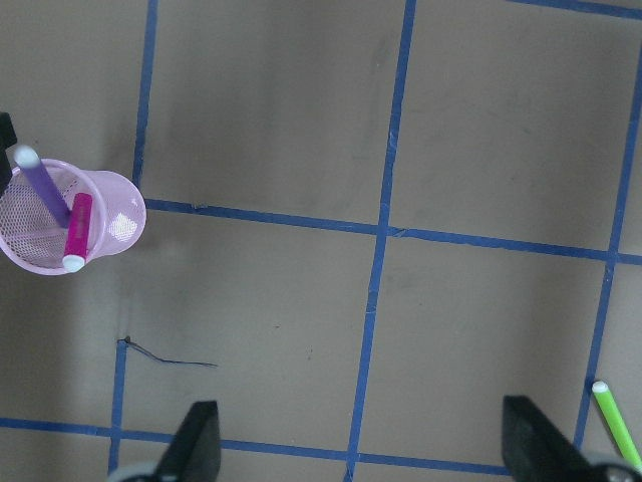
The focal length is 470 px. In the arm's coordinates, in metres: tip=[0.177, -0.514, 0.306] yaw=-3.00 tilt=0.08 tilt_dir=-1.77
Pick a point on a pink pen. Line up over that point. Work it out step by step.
Pink pen: pixel (74, 260)
Spot straight below the gripper: (327, 288)
Error right in the picture ≈ -0.195 m
Error up in the picture ≈ 0.041 m
Picture right, in the arm's axes = (cos(yaw), sin(yaw)) = (cos(-3.00), sin(-3.00)) = (-0.990, -0.141)
Picture up, in the arm's axes = (-sin(yaw), cos(yaw)) = (0.141, -0.990)
Move = error right × picture right + error up × picture up = -0.195 × (-0.990, -0.141) + 0.041 × (0.141, -0.990) = (0.199, -0.013) m
New position = tip + move = (0.177, -0.514) + (0.199, -0.013) = (0.376, -0.527) m
Length of the move = √(0.199² + (-0.013)²) = 0.199 m
Already lined up (within 0.02 m)? 0.199 ≥ 0.02, so no
